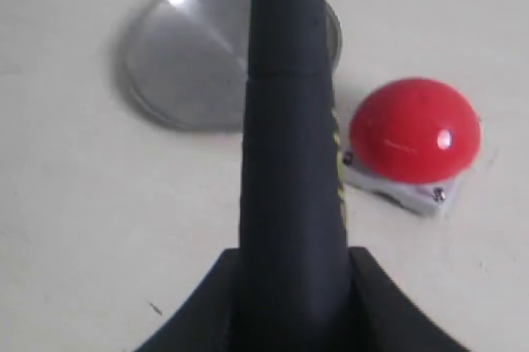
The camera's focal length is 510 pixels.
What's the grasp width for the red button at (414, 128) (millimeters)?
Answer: Roughly 88 mm
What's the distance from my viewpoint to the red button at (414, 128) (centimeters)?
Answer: Roughly 34.2 cm
